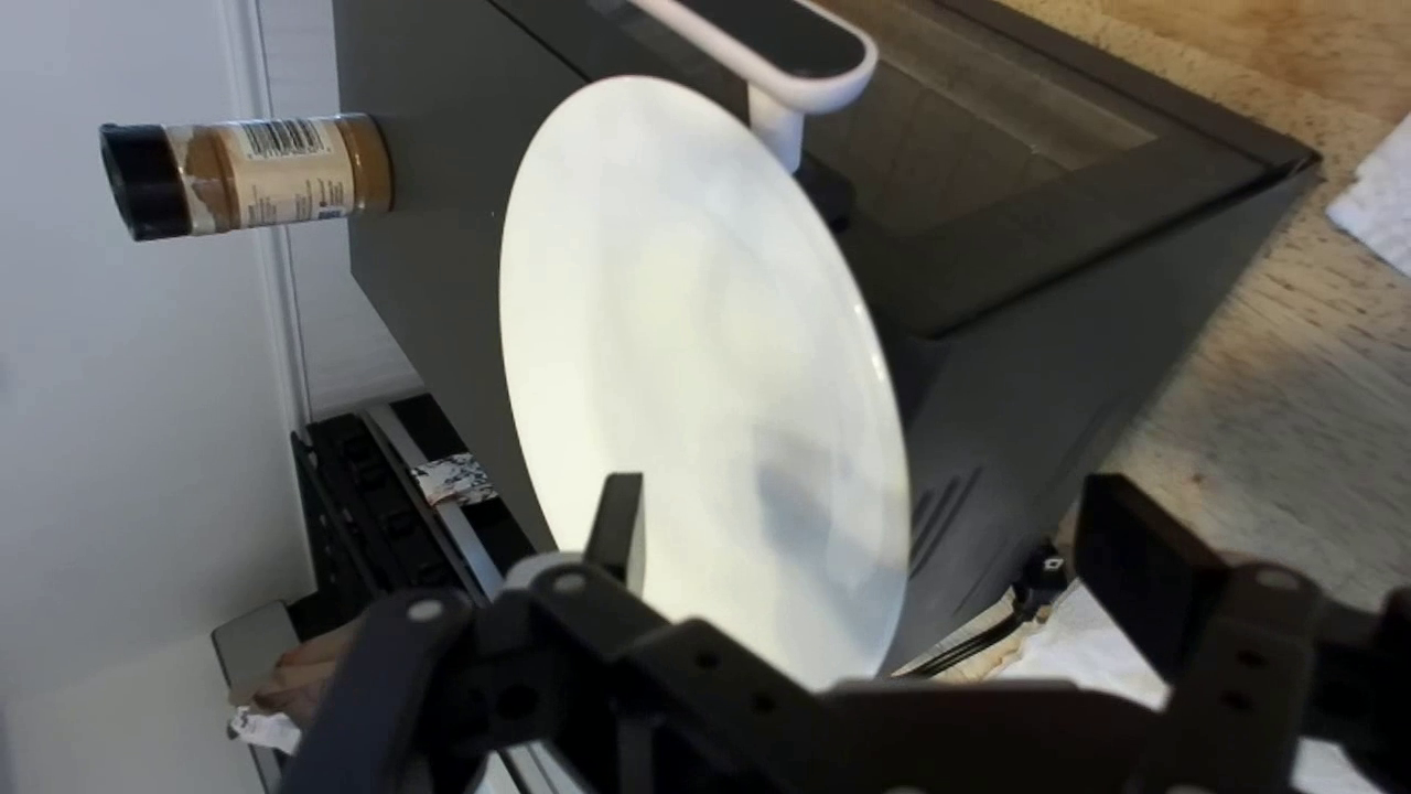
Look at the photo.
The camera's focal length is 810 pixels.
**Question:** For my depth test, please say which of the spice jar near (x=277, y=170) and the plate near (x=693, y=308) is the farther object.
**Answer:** the spice jar

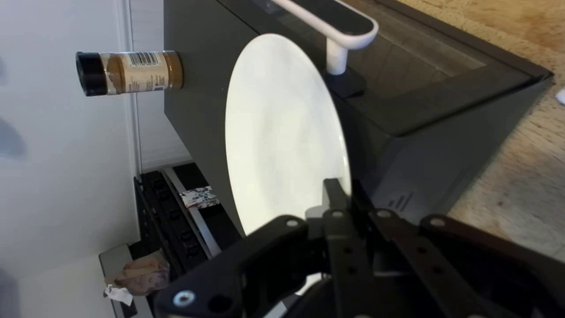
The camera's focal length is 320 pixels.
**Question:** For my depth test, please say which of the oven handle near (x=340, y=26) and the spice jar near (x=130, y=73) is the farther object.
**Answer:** the spice jar

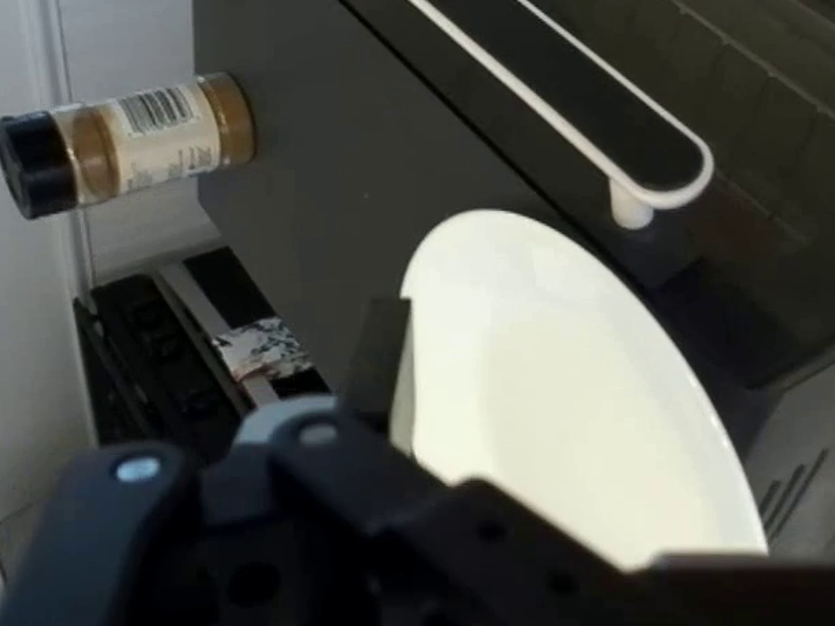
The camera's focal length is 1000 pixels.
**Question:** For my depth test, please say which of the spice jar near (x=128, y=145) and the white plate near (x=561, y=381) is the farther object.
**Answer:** the spice jar

